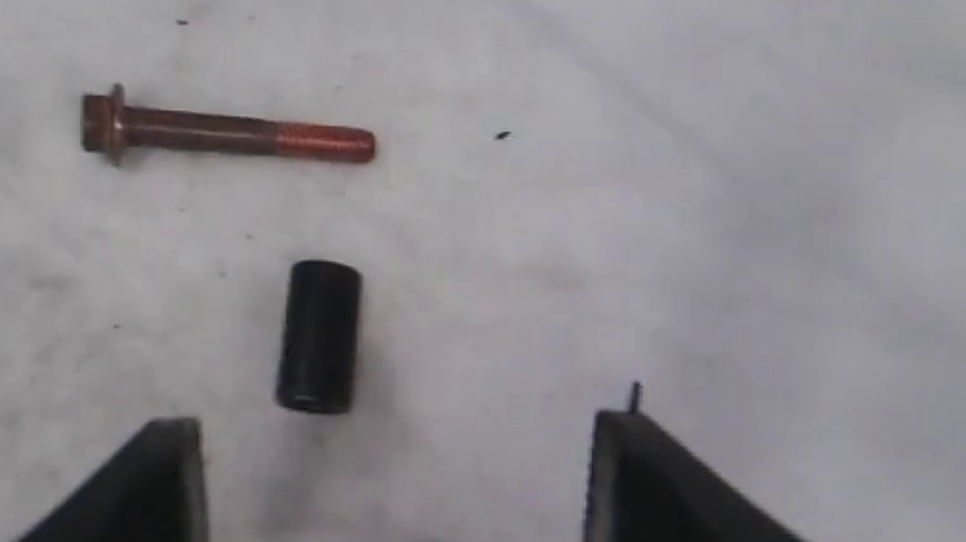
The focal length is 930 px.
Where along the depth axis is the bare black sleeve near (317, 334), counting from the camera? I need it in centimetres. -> Looks like 21.6cm.
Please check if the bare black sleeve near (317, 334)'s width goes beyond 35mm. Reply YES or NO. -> NO
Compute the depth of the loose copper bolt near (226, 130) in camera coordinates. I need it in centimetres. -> It's 23.4cm away.
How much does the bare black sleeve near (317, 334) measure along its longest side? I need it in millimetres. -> It comes to about 36mm.
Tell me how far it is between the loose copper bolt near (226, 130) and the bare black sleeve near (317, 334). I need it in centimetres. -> ~5.8cm
